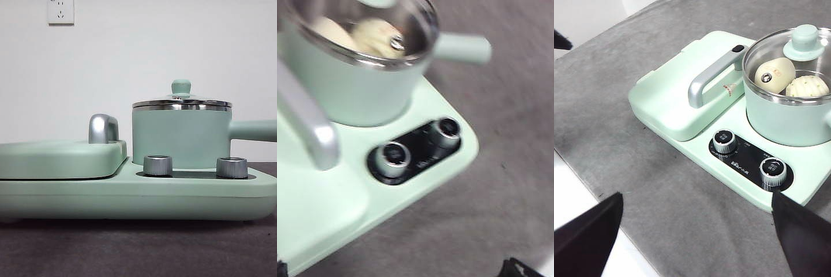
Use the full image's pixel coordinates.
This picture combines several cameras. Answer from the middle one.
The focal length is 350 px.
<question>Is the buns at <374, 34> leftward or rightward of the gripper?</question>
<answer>left</answer>
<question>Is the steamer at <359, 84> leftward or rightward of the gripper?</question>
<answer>left</answer>
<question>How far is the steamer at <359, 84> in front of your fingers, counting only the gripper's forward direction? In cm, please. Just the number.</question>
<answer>23.7</answer>
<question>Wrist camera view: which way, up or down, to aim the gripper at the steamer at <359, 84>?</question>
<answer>up</answer>
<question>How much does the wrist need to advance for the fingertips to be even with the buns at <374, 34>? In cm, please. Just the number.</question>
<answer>26.4</answer>
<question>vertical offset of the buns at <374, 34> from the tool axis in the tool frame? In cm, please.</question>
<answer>up 8.9</answer>
